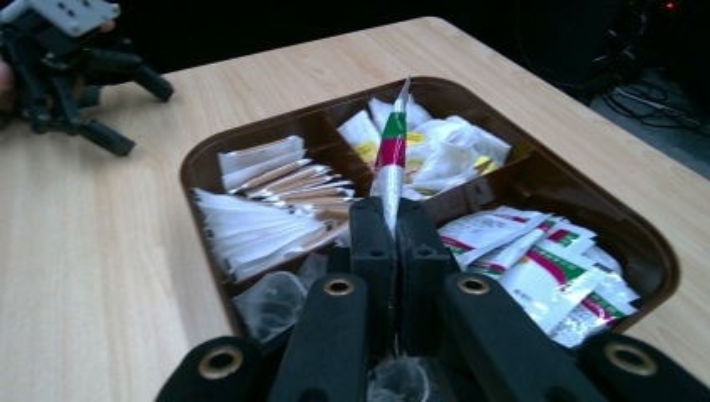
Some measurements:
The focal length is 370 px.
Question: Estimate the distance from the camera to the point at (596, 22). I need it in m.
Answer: 1.33 m

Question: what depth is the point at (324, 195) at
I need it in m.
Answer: 0.27 m

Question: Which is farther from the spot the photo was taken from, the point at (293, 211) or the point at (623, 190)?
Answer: the point at (623, 190)

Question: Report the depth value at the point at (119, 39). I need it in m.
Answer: 0.38 m

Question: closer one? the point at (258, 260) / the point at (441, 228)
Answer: the point at (258, 260)

